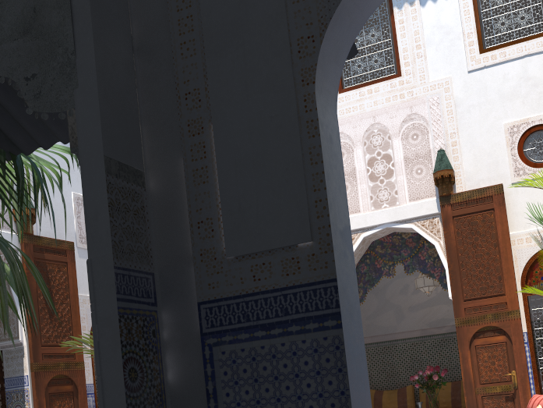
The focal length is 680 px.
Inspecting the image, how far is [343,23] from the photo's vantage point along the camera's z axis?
177cm

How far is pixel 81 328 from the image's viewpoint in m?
6.58

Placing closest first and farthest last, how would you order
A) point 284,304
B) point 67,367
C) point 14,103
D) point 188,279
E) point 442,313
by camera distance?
point 284,304 < point 188,279 < point 14,103 < point 67,367 < point 442,313

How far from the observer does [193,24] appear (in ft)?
6.85

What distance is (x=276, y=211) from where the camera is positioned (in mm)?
1848

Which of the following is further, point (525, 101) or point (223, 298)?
point (525, 101)

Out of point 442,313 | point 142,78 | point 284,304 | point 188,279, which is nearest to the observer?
point 284,304

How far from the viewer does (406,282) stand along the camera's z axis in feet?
28.5

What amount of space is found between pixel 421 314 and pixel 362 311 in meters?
0.79

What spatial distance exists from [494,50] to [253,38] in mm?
5003

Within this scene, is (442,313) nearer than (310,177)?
No

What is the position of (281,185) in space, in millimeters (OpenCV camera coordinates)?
(28, -47, 1855)

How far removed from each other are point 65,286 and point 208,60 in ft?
15.8

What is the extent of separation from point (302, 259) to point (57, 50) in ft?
2.70

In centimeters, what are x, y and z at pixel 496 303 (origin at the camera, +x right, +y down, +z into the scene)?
(199, 86, 588)

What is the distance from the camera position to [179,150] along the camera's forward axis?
205 centimetres

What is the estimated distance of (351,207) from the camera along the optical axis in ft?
22.1

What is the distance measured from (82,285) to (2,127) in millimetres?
3813

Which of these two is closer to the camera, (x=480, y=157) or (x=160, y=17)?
(x=160, y=17)

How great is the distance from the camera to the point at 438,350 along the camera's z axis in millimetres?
8316

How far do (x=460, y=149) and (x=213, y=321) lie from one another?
496 centimetres

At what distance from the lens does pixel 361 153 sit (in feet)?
22.3

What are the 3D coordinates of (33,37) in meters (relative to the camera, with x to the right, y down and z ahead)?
(-0.62, -0.42, 1.95)
